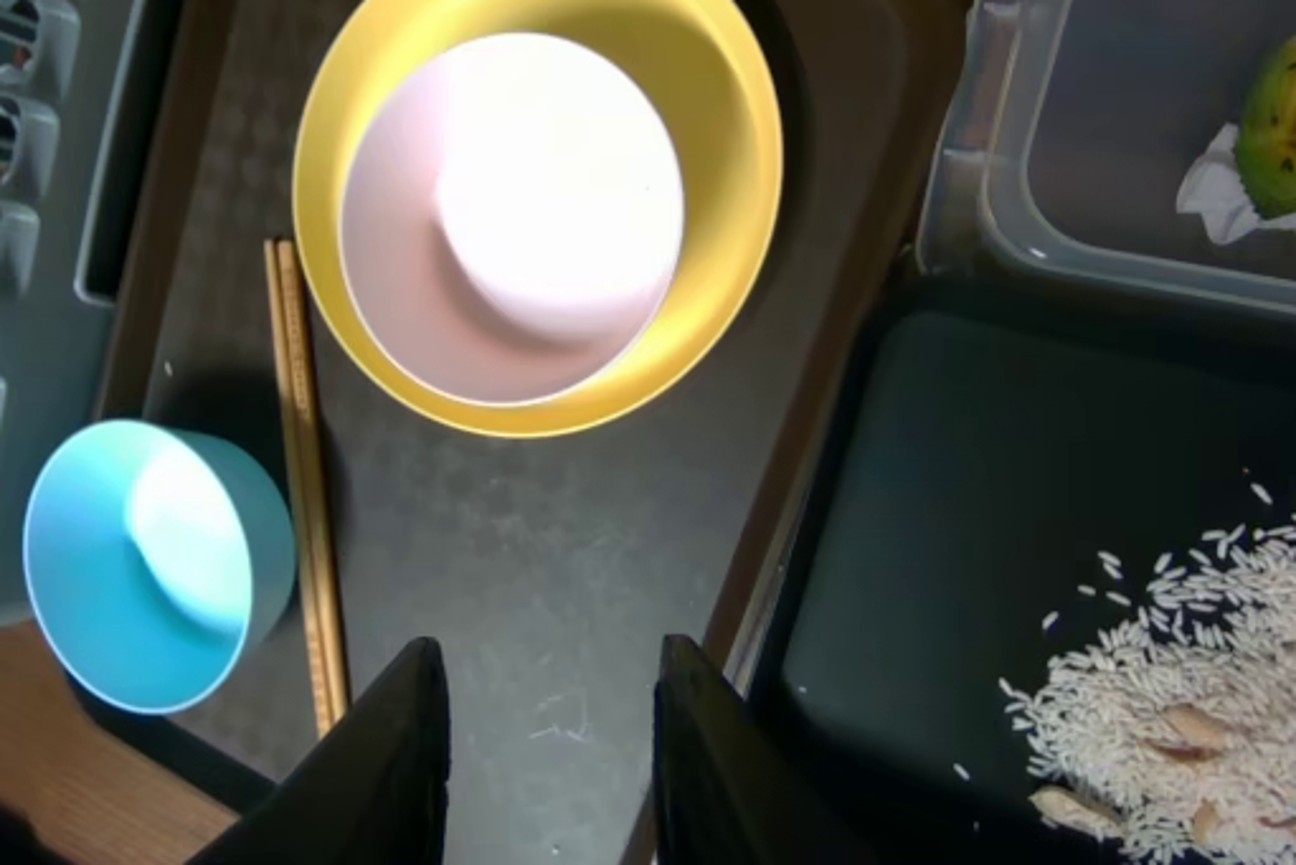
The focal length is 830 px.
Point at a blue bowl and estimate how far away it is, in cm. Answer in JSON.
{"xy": [155, 521], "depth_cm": 37.7}
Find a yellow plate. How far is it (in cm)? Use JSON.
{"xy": [635, 3], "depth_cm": 29.4}
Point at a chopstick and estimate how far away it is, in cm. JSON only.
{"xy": [285, 285], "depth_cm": 34.7}
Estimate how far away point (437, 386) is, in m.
0.282
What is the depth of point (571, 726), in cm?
32.2
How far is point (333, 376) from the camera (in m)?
0.347
